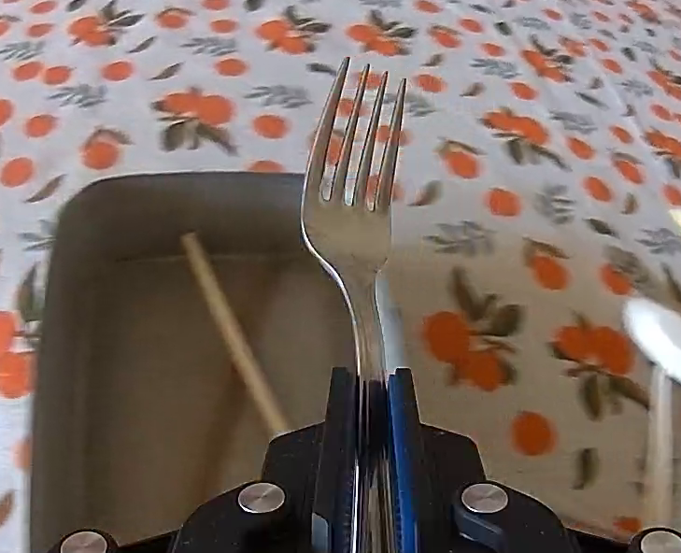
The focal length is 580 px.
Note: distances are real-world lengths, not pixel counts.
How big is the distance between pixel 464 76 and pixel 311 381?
257mm

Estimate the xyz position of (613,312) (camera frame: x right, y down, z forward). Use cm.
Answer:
(14.5, 2.1, 28.3)

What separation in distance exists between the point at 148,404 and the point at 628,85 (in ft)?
1.437

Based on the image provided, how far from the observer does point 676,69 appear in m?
0.468

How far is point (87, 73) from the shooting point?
327 millimetres

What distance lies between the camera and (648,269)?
305mm

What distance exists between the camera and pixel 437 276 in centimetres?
27.9

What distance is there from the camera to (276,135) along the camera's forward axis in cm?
31.8

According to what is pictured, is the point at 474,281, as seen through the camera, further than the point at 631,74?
No

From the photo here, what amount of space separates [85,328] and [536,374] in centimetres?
20.2

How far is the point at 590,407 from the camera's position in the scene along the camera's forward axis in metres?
0.249

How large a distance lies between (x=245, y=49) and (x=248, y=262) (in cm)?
17.7

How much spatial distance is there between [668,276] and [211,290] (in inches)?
10.17

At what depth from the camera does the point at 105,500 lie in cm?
19.3

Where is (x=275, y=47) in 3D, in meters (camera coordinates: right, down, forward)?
(-0.046, -0.156, 0.369)

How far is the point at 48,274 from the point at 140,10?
10.91 inches

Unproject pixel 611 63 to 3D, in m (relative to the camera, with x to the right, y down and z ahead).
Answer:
(0.238, -0.186, 0.441)

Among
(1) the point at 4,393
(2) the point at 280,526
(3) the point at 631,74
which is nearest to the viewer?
(2) the point at 280,526

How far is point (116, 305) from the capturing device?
239 mm

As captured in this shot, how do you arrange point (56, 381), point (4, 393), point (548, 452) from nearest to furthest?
point (56, 381) < point (4, 393) < point (548, 452)

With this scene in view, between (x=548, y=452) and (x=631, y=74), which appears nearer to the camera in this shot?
(x=548, y=452)

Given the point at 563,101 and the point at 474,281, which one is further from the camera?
the point at 563,101

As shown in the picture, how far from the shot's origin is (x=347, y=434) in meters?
0.095
